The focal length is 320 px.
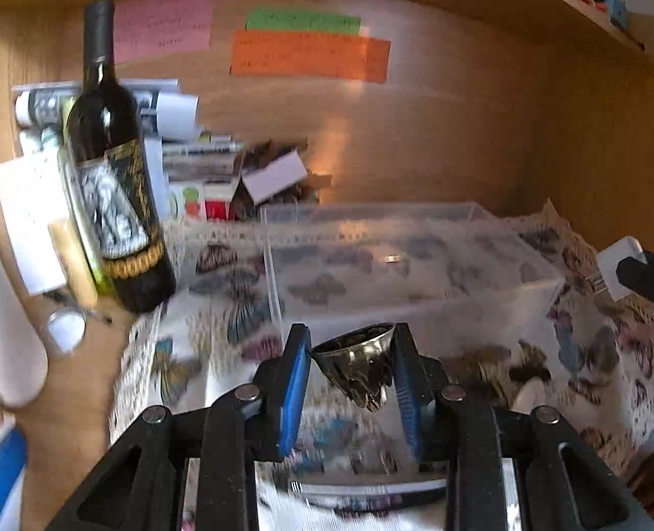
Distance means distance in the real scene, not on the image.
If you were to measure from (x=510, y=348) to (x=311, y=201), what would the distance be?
0.919ft

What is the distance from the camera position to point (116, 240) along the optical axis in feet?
0.733

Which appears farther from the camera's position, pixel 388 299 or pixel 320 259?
pixel 320 259

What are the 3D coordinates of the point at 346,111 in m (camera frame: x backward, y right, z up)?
(-0.387, 0.024, 0.206)

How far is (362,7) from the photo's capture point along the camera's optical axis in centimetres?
30.0

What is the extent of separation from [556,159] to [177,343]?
598 millimetres

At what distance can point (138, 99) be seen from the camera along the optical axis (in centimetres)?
21.9

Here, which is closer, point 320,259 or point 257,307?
point 257,307

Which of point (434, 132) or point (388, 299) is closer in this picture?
point (388, 299)

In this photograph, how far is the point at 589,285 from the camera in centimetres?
34.0

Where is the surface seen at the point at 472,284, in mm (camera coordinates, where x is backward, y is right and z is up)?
(-334, 167, -23)

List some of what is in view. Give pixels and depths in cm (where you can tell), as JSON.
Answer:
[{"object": "small shiny metal cup", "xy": [359, 366], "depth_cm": 10.9}, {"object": "clear plastic box", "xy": [402, 266]}, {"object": "dark wine bottle", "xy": [115, 178], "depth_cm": 19.9}]

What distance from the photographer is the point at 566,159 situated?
387mm

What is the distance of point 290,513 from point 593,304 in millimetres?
416

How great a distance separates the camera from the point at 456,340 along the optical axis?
0.242m

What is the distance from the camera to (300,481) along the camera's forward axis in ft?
0.530

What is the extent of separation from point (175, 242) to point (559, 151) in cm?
58.7

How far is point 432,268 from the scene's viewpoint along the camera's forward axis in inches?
14.06
